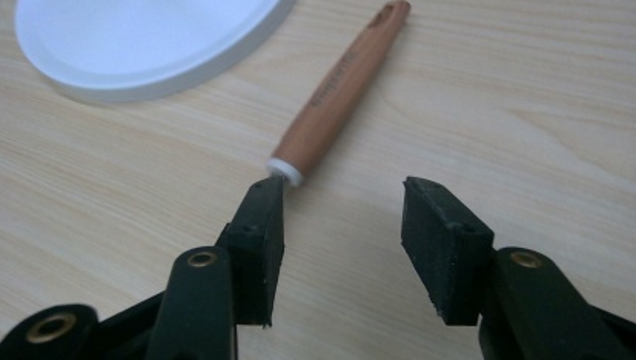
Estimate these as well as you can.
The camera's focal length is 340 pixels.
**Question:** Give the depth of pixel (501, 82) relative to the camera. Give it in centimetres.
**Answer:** approx. 17cm

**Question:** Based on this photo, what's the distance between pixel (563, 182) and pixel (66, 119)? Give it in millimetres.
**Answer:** approx. 277mm

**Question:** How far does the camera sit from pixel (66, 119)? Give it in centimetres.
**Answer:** approx. 21cm

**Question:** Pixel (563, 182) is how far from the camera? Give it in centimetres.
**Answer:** approx. 15cm

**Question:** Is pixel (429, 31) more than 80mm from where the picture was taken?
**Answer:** yes

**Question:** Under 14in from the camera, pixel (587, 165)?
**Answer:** yes

